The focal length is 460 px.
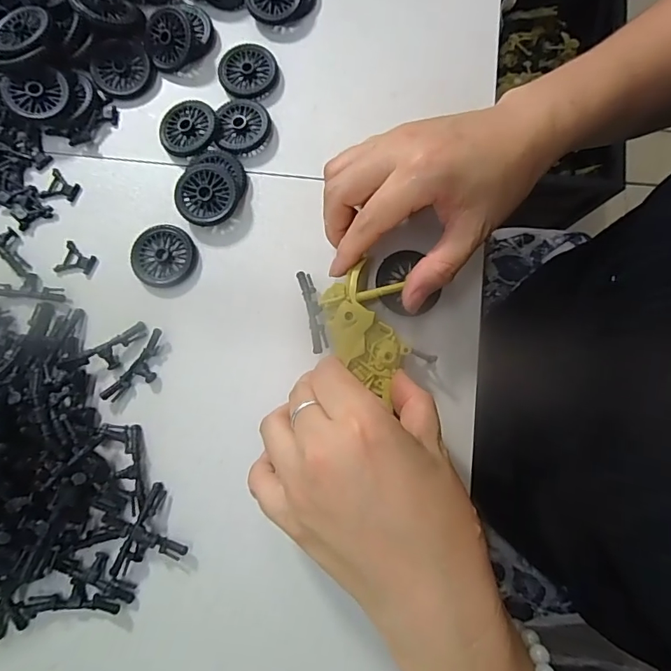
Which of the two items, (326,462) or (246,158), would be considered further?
(246,158)

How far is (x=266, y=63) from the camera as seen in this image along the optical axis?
29.6cm

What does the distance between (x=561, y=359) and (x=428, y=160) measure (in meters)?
0.20

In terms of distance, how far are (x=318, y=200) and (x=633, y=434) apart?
0.27 meters

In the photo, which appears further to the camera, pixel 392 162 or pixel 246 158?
pixel 246 158

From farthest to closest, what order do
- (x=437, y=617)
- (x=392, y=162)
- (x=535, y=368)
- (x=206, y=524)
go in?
(x=535, y=368) → (x=206, y=524) → (x=392, y=162) → (x=437, y=617)

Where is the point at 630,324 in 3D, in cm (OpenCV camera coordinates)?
(20.8, -0.8, 31.6)

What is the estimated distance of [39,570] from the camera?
24.6 cm

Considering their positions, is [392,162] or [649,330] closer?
[392,162]

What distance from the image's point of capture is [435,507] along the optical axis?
171 millimetres

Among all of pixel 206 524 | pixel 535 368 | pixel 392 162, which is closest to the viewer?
pixel 392 162

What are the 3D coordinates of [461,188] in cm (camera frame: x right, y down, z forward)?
(6.2, -7.3, 22.3)

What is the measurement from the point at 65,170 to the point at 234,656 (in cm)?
30.2

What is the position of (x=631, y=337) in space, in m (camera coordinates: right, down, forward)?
(0.209, 0.001, 0.318)

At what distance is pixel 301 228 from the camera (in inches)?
11.26

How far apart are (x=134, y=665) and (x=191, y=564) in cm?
5.5

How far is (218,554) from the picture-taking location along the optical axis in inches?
10.12

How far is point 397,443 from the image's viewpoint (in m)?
0.18

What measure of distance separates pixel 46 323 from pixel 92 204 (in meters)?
0.08

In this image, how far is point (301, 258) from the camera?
0.28 m

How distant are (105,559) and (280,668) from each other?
0.11m

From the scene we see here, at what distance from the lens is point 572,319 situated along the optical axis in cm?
33.4

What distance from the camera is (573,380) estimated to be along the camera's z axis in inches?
13.33
